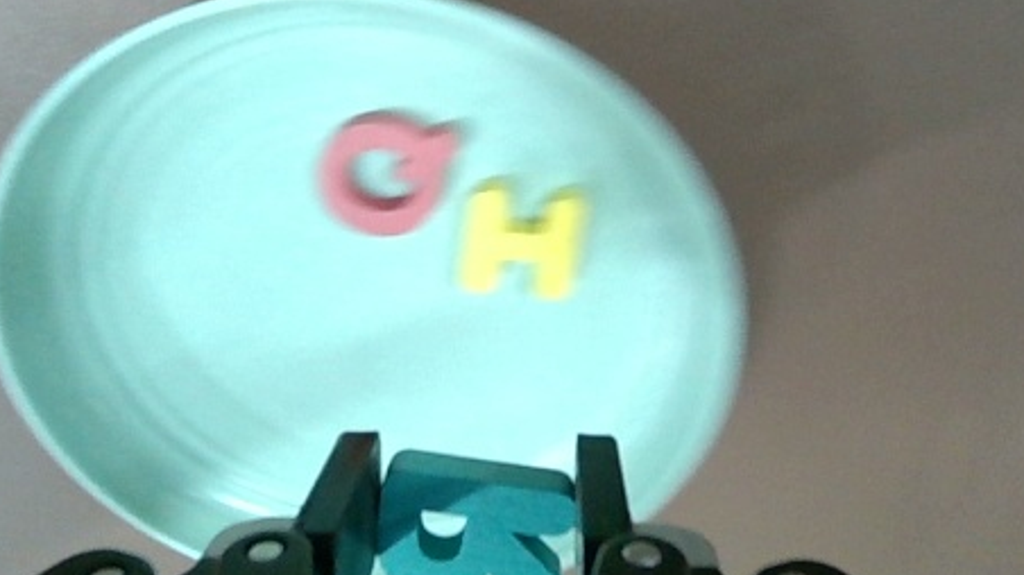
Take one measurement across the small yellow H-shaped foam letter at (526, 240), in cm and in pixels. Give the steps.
True size ≈ 3.2 cm
Edges: (462, 233), (579, 247)
Size in pixels = √((579 − 462)² + (247 − 233)²) = 118 px
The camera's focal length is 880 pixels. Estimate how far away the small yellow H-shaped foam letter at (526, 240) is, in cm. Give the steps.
Depth = focal length × true size ÷ size in pixels = 880 × 3.2 ÷ 118 = 23.9 cm
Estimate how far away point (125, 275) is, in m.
0.251
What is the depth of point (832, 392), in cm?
27.6
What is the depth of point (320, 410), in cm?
27.3
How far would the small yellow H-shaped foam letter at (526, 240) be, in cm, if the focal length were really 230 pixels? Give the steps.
Depth = focal length × true size ÷ size in pixels = 230 × 3.2 ÷ 118 = 6.2 cm
